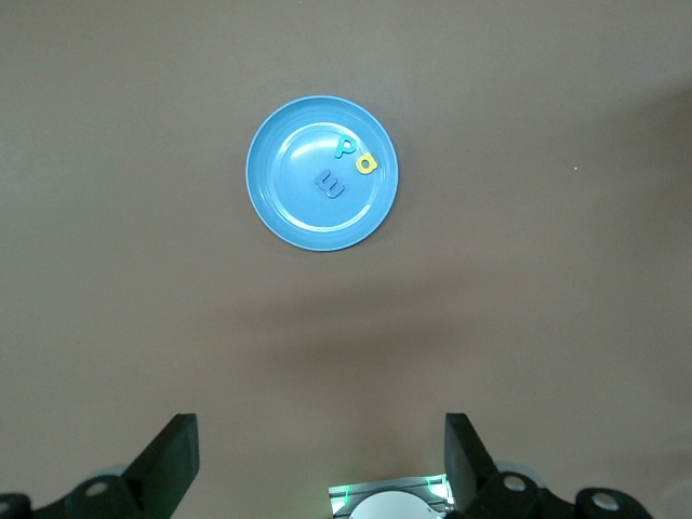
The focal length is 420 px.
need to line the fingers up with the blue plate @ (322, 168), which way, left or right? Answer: left
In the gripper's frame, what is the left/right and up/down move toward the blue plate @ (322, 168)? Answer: left: 2.6 cm, up: 15.5 cm
